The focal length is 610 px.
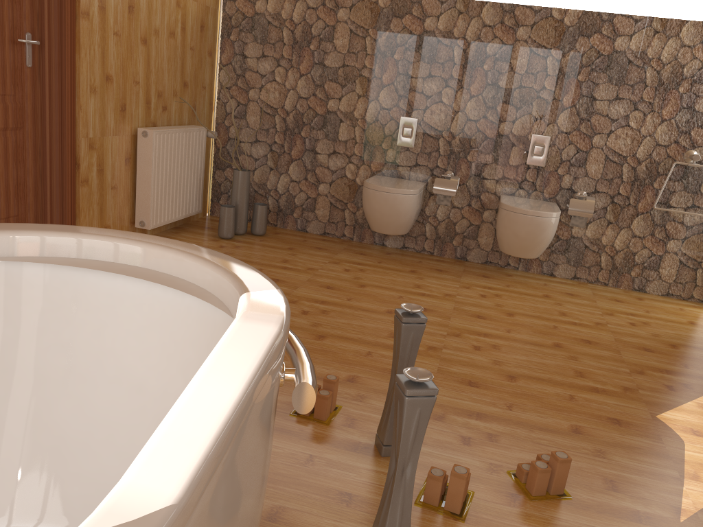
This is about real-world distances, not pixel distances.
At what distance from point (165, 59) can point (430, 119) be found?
5.75ft

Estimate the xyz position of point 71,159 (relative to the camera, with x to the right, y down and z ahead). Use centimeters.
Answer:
(-144, -54, 313)

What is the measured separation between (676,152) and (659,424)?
86.5 inches

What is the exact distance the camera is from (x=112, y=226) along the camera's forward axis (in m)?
3.54

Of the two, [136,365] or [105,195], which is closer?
[136,365]

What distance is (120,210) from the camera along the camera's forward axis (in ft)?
11.8

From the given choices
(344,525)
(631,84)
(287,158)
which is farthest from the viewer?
(287,158)

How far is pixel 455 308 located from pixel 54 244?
2.35 m

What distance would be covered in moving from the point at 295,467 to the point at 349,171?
9.46 ft

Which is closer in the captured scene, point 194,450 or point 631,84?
point 194,450

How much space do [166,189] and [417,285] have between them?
1.67 metres

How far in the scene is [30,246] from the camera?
4.25ft

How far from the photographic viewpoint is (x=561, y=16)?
12.5 ft

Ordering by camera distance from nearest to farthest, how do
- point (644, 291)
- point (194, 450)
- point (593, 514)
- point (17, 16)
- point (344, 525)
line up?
point (194, 450) < point (344, 525) < point (593, 514) < point (17, 16) < point (644, 291)

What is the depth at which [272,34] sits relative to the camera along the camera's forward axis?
4.25 meters

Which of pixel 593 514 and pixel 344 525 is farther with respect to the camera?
pixel 593 514

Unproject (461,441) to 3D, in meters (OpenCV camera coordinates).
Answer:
(0.36, 0.59, 2.01)

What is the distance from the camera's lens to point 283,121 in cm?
438

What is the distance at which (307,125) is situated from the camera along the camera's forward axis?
14.3 feet

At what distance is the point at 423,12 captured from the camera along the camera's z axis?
3.99m

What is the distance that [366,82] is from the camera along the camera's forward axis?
13.7 feet

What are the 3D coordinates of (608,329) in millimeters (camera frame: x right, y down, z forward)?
(1384, 357, 3278)

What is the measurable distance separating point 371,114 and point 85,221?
6.57 feet
